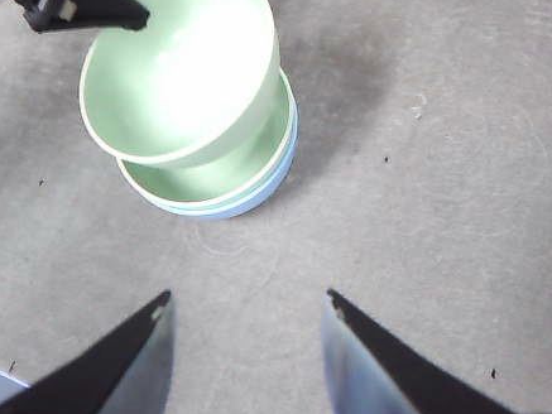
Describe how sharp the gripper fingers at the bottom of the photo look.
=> Blurry and out of focus.
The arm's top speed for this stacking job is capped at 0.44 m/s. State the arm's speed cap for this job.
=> 0.44 m/s
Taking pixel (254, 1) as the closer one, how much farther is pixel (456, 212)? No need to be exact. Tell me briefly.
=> Roughly 6 cm.
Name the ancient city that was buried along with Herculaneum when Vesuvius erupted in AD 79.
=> Pompeii was buried along with Herculaneum in that eruption.
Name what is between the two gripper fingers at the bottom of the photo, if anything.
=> Nothing, they are empty.
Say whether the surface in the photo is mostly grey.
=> Yes, mostly grey.
